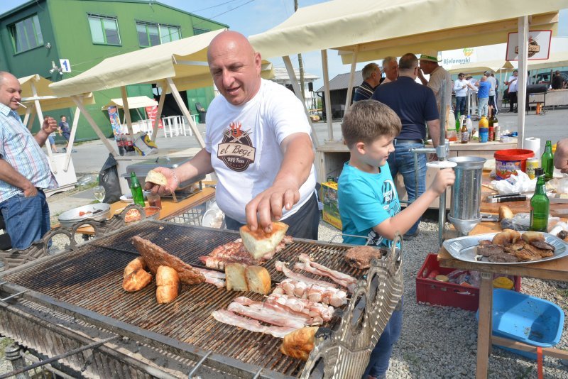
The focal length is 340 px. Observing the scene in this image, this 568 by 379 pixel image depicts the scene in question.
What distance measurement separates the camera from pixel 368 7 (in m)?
5.04

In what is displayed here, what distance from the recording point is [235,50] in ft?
7.22

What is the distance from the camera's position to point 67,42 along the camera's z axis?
21.4 metres

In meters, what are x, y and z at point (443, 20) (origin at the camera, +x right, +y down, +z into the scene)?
(2.02, -2.14, 4.33)

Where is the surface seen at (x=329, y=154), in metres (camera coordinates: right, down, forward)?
(0.88, -0.68, 6.64)

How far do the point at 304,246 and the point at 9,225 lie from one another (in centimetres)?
381

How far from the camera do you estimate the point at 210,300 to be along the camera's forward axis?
1.84 m

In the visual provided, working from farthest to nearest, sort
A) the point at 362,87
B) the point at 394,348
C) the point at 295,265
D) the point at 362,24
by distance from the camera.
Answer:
1. the point at 362,87
2. the point at 362,24
3. the point at 394,348
4. the point at 295,265

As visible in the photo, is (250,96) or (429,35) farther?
(429,35)

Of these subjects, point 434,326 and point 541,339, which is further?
point 434,326

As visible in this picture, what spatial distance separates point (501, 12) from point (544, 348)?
3.60m

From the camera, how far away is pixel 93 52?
22781 millimetres

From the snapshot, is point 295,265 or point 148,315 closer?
point 148,315

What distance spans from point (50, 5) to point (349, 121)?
2529 centimetres

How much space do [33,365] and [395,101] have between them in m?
5.08

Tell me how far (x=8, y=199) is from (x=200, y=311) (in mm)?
3635

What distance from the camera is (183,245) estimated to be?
2.63 metres

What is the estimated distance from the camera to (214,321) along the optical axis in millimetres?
1628

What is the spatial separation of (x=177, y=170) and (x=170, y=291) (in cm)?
117

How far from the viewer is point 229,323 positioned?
1.59 m

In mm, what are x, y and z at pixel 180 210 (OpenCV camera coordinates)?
(-1256, 255, 4160)

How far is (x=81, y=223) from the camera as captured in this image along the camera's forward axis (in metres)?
2.46

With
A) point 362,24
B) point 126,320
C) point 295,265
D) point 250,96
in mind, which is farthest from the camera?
point 362,24
